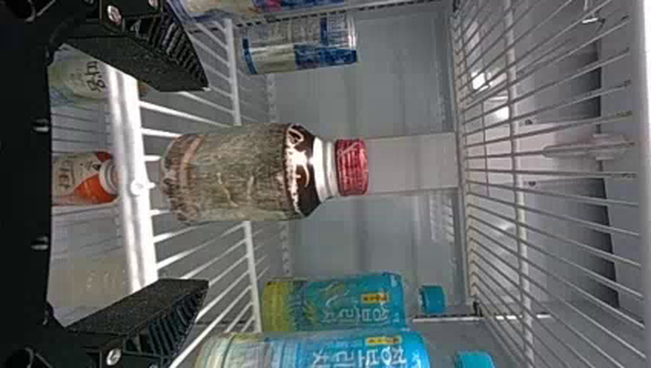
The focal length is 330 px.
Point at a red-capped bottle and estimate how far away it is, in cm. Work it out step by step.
Position in the image: (257, 172)
Edge pixels: (161, 176), (367, 168)
Apparent size = sqrt((367 - 161)^2 + (176 - 168)^2) = 206 px
Physical size ≈ 12.9 cm
Distance from the camera = focal length * physical size / apparent size = 330 * 12.9 / 206 = 20.7 cm
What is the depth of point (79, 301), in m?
0.403
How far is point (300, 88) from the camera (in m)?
0.526
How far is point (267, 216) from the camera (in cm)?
21.5
